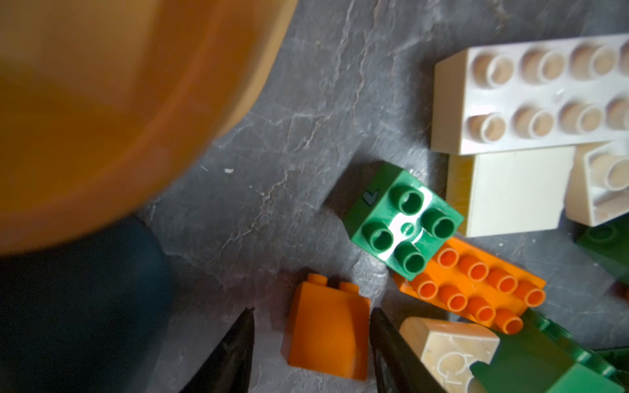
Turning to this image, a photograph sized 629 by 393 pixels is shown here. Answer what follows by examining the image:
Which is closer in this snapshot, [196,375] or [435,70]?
[196,375]

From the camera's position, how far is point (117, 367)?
0.066 meters

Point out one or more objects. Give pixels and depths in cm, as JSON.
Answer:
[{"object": "small orange sloped brick", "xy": [329, 326], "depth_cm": 8.7}]

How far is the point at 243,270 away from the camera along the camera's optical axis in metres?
0.107

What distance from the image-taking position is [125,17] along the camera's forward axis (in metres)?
0.076

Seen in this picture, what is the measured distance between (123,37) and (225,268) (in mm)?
93

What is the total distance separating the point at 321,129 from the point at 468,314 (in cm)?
10.7

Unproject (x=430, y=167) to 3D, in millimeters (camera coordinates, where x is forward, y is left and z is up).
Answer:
(97, -52, 11)

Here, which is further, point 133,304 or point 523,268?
point 523,268

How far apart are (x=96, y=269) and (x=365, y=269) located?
0.101m

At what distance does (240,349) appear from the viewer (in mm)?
76

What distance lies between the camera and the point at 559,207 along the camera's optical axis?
88 millimetres

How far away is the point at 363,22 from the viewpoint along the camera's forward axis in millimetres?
82

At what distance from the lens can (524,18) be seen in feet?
0.275

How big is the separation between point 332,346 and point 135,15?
132 millimetres

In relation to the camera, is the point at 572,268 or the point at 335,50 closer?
the point at 335,50

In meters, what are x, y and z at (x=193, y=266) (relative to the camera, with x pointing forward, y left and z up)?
(0.105, 0.056, -0.032)

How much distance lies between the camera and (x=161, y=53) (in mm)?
79
